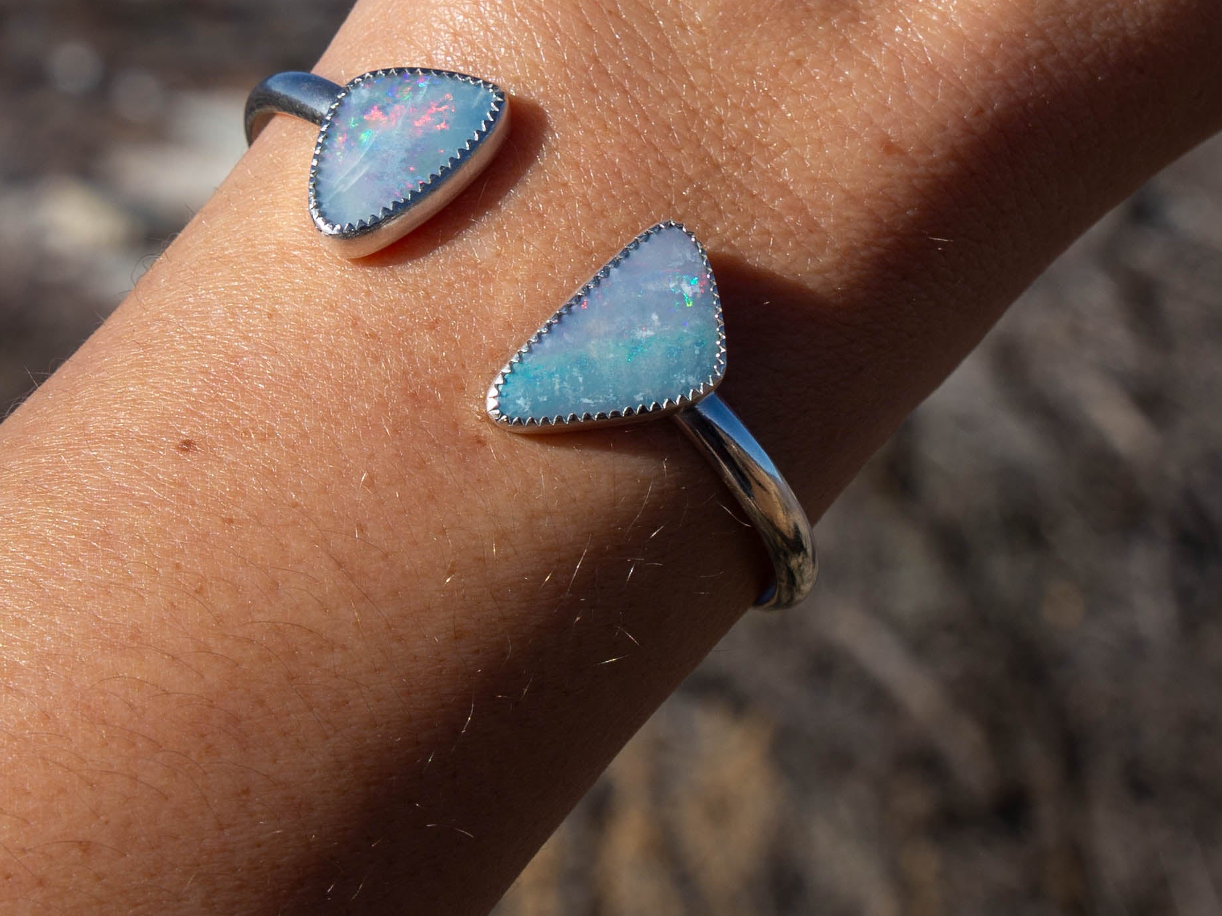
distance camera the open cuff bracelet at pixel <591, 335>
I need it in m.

Estimated at 0.168 meters.

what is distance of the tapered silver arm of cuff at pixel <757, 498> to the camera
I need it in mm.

Roughly 167 millimeters.

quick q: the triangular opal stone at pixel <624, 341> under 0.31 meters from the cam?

Yes

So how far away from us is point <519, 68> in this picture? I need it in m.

Around 0.178 meters.

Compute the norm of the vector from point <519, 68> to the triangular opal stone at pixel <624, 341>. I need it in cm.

About 2.7 centimeters apart.

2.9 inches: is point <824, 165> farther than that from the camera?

Yes

